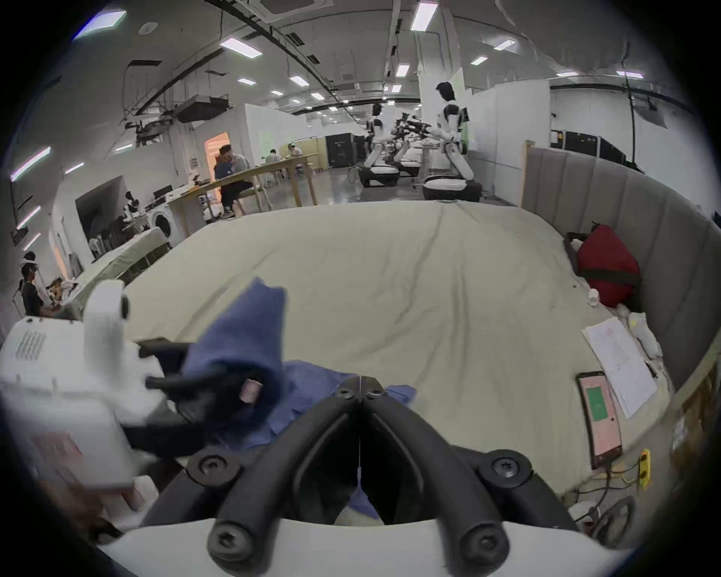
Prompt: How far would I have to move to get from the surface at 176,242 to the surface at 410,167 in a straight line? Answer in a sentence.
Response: The vector from the surface at 176,242 to the surface at 410,167 has a length of 4459 mm.

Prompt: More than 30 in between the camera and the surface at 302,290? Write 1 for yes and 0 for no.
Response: 0

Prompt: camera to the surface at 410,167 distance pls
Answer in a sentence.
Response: The camera is separated from the surface at 410,167 by 4034 mm.

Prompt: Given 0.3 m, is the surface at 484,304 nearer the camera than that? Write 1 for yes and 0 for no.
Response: 0

